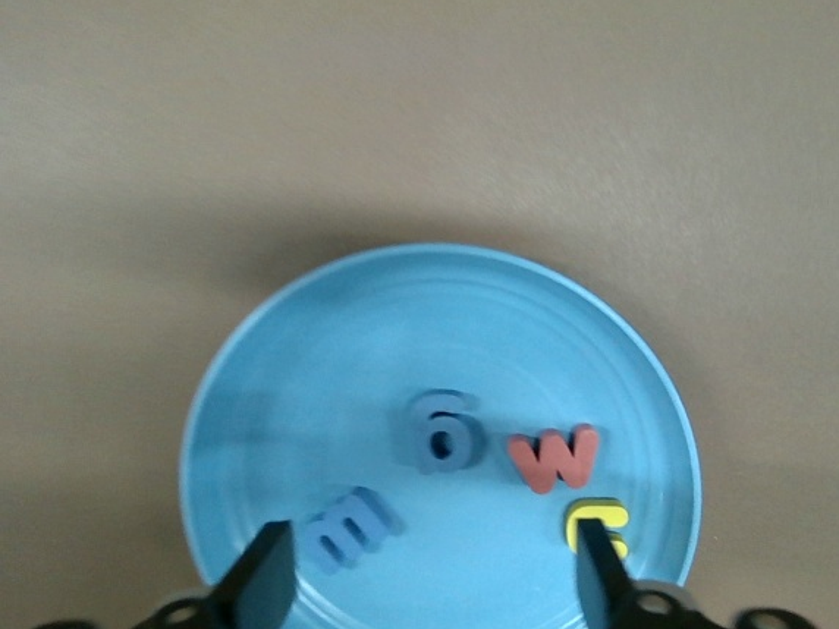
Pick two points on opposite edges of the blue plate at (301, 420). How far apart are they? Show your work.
Real size: about 19.2 cm
Edge pixels: (182, 461), (697, 461)
Size in the image = 697 - 182 = 515 px
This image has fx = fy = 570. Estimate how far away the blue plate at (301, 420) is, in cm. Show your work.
Depth = focal length * real size / size in the image = 570 * 19.2 / 515 = 21.3 cm
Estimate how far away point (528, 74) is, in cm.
21.1
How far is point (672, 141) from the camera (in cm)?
21.3
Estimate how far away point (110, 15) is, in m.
0.214
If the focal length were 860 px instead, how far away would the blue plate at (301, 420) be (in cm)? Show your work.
Depth = focal length * real size / size in the image = 860 * 19.2 / 515 = 32.1 cm
